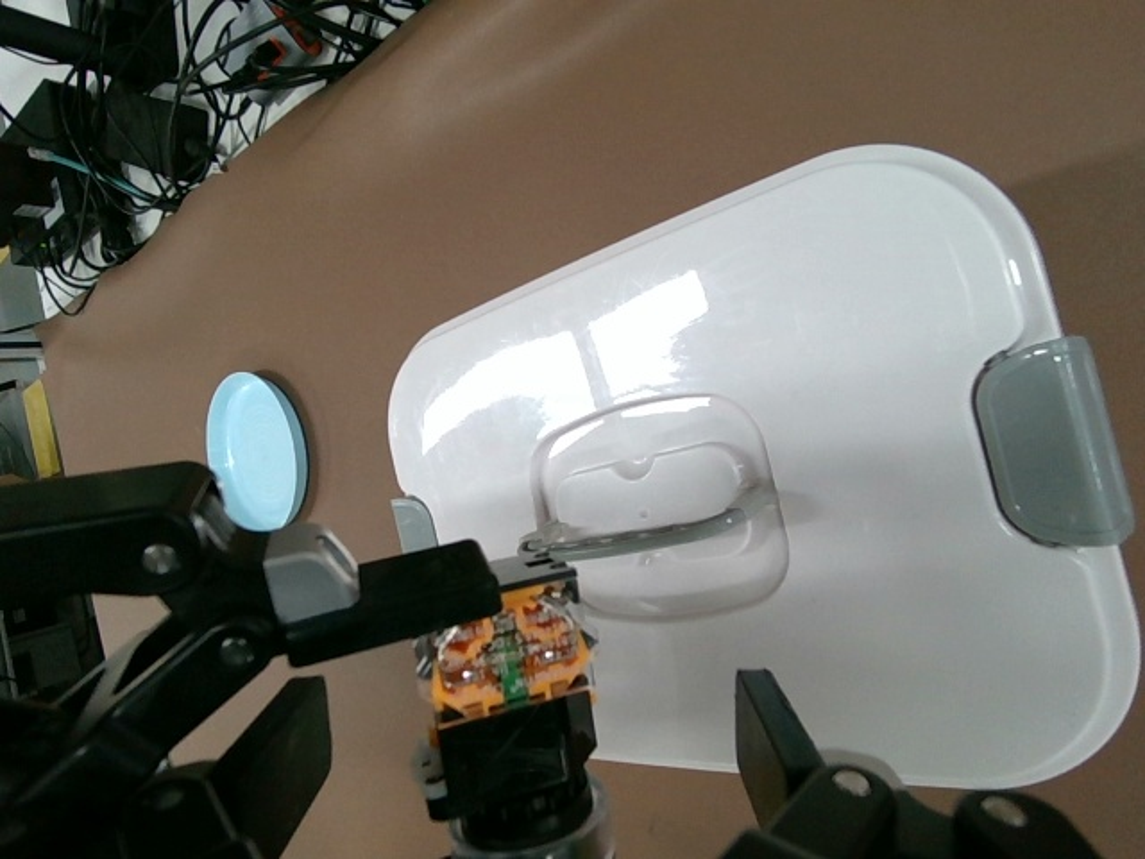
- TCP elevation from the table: 0.30 metres.
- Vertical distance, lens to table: 0.42 metres.
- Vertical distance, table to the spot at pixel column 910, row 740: 0.15 metres.
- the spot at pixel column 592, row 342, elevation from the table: 0.15 metres.
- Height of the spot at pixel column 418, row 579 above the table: 0.29 metres.
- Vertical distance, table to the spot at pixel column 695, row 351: 0.15 metres.
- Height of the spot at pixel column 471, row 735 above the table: 0.28 metres.
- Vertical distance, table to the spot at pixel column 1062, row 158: 0.00 metres.
